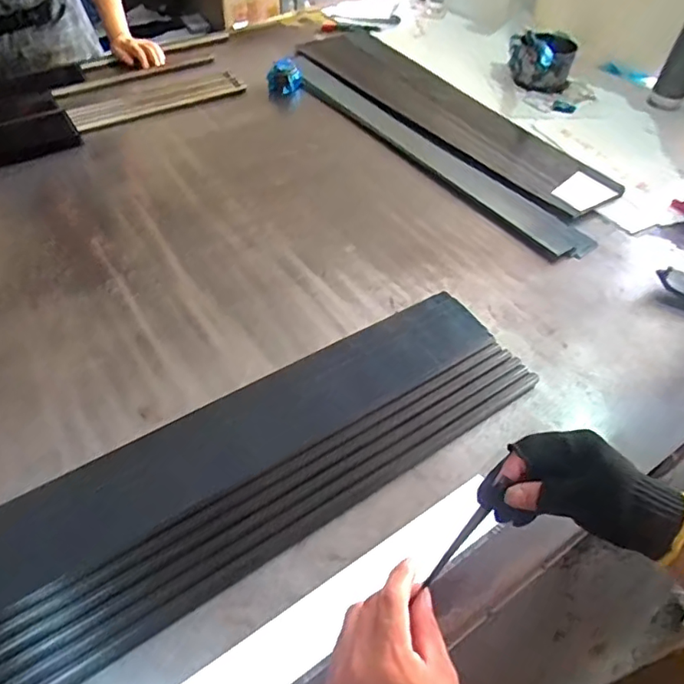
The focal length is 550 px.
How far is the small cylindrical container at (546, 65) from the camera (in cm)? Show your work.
Edges: (508, 49), (577, 49)
Real size ≈ 16.8 cm
Apparent size = 577 − 508 = 69 px
Depth = focal length × real size ÷ apparent size = 550 × 16.8 ÷ 69 = 133.9 cm
